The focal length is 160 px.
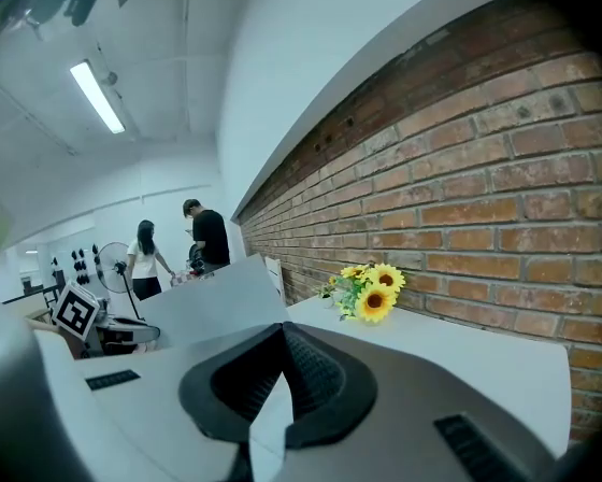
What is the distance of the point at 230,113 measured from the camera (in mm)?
1251

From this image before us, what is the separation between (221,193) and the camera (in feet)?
8.550

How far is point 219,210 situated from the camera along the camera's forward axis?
2.594 m

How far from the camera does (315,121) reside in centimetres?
52.8

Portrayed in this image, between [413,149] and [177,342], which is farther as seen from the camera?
[413,149]

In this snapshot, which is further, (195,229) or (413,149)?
(195,229)

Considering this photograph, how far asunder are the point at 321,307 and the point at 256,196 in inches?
49.75

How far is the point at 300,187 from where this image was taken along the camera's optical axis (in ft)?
2.723

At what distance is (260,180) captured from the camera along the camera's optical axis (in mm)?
1066

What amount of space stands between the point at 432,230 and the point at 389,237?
130mm

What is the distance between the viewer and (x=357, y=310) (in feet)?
1.219

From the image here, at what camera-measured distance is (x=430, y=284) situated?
1.219 ft

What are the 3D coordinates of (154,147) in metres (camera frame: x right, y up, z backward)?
(-2.482, 1.655, -1.940)

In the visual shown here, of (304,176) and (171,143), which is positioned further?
(171,143)

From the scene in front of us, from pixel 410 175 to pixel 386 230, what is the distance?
17.1 cm

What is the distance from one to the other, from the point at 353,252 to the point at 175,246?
2764 millimetres

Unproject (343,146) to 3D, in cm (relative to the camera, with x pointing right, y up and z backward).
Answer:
(15.6, 33.5, -53.4)
